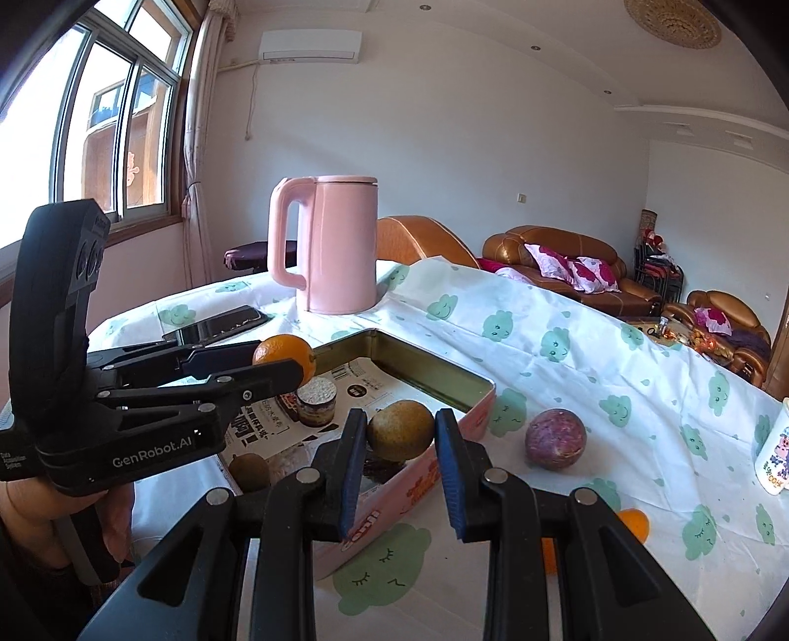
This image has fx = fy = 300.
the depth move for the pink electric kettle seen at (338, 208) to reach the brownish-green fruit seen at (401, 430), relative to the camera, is closer
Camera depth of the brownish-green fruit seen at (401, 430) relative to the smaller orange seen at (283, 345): closer.
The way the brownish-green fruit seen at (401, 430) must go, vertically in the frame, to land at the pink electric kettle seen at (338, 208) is up.
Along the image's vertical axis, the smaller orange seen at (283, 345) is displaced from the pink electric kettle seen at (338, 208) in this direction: down.
